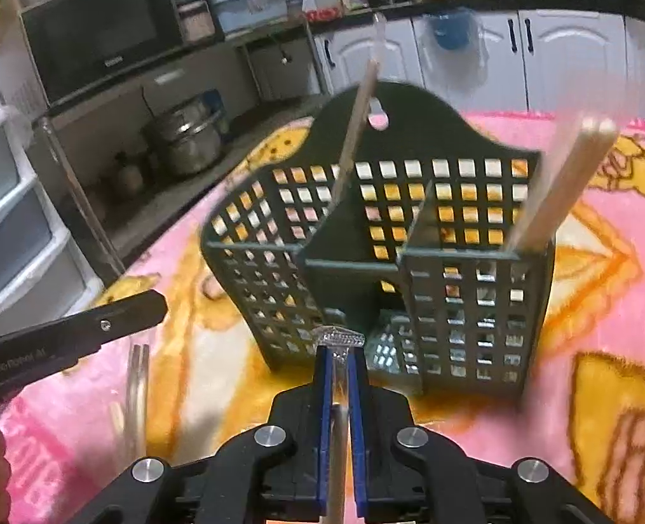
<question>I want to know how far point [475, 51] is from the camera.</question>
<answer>48.0 in</answer>
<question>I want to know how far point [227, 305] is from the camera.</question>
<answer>13.4 in</answer>
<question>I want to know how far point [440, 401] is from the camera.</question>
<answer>8.3 in</answer>
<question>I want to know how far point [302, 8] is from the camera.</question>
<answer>63.5 in</answer>
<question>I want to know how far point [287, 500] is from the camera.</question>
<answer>2.6 in</answer>
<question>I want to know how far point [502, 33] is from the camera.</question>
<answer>44.1 in</answer>
